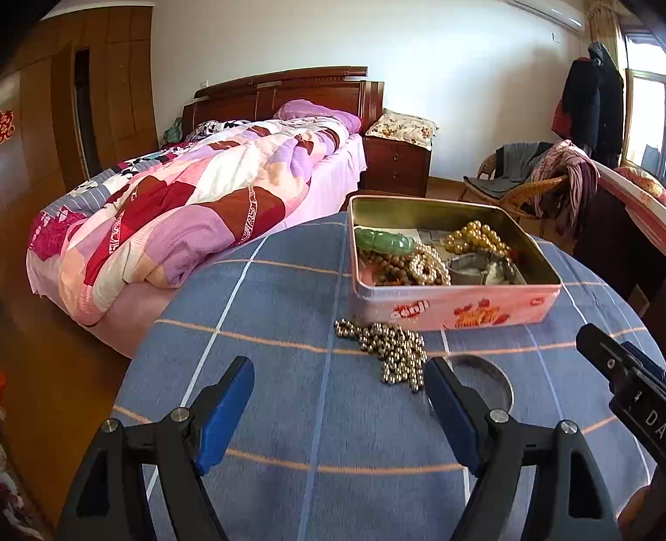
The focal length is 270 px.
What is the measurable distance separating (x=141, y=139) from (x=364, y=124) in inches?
102.35

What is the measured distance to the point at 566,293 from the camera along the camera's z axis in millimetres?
228

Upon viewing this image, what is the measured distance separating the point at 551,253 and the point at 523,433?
1.143ft

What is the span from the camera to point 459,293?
0.18m

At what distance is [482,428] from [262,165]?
848 mm

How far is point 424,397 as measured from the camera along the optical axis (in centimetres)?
15.8

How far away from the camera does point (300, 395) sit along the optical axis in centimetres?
16.1

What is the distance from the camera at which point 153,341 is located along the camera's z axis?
0.18m

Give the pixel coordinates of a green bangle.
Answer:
(386, 242)

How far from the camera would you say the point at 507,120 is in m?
1.74

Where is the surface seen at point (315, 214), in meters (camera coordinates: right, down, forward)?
(-0.068, -0.220, 1.038)

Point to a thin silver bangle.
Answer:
(488, 379)

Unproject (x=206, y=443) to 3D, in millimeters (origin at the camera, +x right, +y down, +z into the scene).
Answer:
(-36, 48, 58)

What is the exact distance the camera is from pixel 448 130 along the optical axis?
1.98m

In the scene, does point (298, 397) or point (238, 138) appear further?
point (238, 138)

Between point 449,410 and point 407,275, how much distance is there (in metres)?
0.16

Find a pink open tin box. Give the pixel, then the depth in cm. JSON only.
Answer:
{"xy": [458, 309], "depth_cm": 18.9}

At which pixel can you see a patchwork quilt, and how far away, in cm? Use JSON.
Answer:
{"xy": [182, 215], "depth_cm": 49.1}

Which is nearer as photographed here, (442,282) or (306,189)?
(442,282)

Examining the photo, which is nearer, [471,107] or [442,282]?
[442,282]

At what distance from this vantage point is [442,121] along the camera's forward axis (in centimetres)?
194.8
